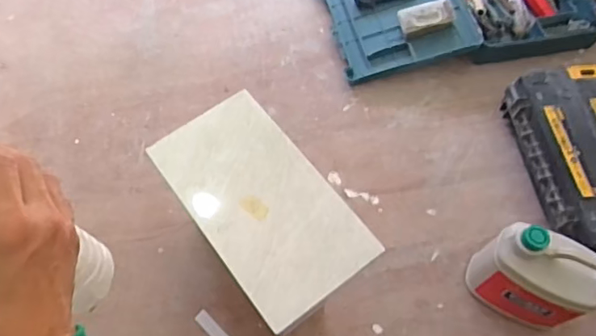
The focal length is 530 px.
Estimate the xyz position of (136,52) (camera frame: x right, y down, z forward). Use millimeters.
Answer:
(-419, -297, 1300)

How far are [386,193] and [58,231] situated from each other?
0.928 metres

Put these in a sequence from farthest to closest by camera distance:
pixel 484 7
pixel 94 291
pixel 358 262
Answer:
pixel 484 7 → pixel 358 262 → pixel 94 291

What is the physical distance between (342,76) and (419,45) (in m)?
0.195

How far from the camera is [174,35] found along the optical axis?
52.54 inches

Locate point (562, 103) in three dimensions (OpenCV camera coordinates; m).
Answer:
(0.546, -0.138, 1.164)

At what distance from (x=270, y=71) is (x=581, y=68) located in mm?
690

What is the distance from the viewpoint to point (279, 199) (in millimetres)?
796

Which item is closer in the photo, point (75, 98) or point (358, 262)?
point (358, 262)

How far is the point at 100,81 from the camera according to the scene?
124.5 centimetres

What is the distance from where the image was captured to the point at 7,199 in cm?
28.1

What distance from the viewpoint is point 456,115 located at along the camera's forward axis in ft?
4.207

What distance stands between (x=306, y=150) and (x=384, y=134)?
0.598 feet

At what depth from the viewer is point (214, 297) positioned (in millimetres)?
1053

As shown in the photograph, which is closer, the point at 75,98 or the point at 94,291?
the point at 94,291

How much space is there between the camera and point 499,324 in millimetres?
1046

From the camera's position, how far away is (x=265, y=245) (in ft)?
2.511

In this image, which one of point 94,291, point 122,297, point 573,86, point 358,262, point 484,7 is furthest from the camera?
point 484,7

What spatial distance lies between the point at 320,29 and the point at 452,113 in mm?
389

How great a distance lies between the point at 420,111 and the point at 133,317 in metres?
0.792

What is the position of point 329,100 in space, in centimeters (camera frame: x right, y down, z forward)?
(7.0, -16.3, 126.5)

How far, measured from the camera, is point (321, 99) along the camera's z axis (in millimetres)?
1269

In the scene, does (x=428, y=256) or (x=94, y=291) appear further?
(x=428, y=256)
